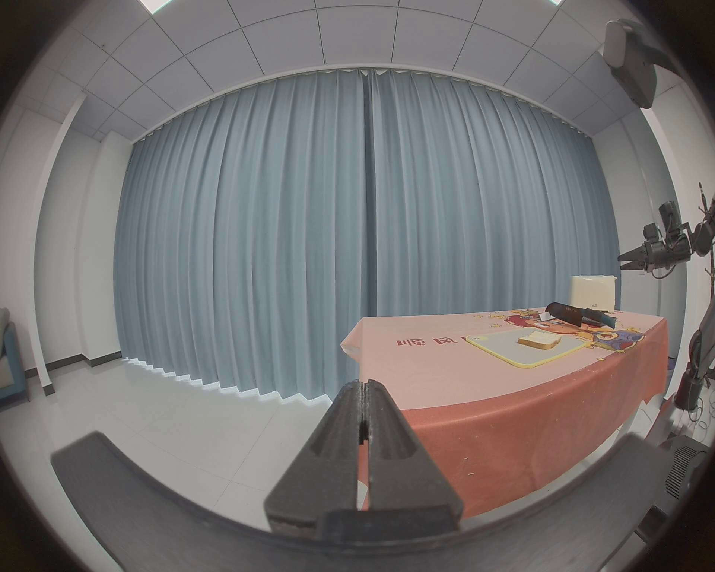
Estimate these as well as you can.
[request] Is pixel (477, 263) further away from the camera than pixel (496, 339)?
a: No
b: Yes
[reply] b: Yes
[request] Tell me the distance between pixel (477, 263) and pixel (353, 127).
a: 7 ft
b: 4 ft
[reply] b: 4 ft
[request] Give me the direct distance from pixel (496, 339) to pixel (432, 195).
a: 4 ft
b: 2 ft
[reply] a: 4 ft
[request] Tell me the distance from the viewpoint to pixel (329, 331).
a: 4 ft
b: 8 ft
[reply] a: 4 ft
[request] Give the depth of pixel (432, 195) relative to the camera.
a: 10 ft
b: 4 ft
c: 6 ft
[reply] b: 4 ft
